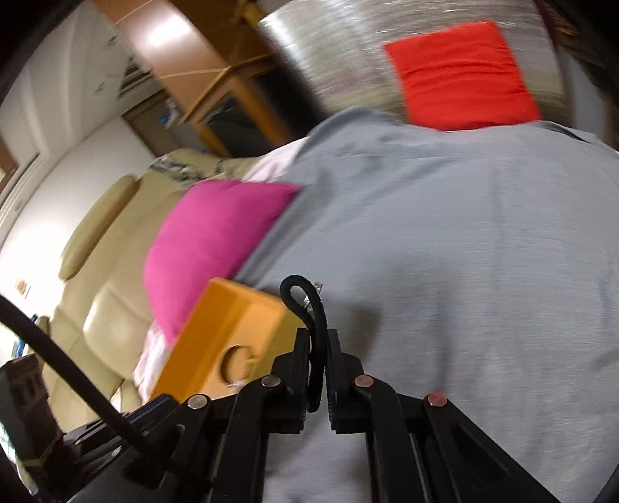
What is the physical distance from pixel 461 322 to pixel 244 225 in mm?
373

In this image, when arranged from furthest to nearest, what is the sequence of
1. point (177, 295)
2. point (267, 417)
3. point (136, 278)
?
point (136, 278), point (177, 295), point (267, 417)

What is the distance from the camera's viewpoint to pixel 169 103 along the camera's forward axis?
2.839 metres

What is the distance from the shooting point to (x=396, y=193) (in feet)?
1.166

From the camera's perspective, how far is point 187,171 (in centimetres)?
80.8

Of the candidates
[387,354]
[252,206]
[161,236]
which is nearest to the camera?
[387,354]

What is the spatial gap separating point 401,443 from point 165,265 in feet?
1.647

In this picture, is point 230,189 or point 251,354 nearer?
point 251,354

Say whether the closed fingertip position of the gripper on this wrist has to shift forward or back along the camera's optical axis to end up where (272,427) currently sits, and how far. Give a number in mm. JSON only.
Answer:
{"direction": "back", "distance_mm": 64}

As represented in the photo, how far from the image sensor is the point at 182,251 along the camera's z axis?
1.364ft

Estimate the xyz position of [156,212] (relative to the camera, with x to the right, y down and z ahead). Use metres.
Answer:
(-0.561, -0.217, 0.699)

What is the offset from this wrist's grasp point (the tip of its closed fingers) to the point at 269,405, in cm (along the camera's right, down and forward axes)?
(-1.6, 0.8, -5.9)

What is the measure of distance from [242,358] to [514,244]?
0.364 m

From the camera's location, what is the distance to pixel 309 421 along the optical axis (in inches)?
8.05

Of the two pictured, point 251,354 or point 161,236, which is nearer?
point 251,354

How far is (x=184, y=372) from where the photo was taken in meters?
0.329

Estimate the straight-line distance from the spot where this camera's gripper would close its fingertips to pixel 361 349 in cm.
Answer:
11.8

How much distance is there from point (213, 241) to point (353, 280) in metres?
0.264

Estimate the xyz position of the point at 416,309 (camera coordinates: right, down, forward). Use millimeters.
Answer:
(103, 37, 220)

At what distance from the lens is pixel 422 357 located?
0.614ft

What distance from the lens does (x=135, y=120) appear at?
2.764 metres

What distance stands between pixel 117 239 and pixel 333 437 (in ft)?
2.929

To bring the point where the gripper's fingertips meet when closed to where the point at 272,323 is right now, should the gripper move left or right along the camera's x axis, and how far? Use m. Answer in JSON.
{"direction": "left", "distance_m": 0.055}

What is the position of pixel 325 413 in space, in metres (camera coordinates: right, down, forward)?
(0.012, 0.136, 0.203)

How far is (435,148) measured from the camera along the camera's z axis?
0.367 m

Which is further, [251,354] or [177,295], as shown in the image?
[177,295]

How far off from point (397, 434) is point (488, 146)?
0.484 metres
